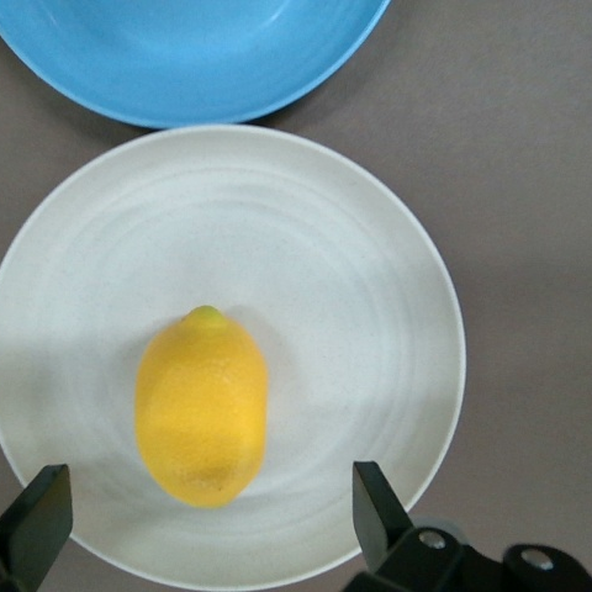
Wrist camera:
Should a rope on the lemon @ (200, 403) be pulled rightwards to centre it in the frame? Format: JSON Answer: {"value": "yes"}
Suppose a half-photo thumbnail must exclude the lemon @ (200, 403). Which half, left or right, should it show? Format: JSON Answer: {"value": "right"}
